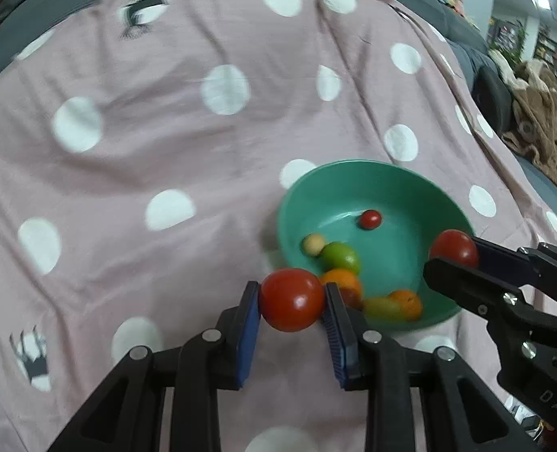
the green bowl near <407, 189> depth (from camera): 0.278 metres.
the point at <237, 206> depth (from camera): 0.330 metres.
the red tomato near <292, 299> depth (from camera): 0.102 metres.
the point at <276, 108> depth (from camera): 0.353 metres.
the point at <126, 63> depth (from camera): 0.205 metres.
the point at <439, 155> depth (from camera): 0.374 metres.
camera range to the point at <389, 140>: 0.392 metres.
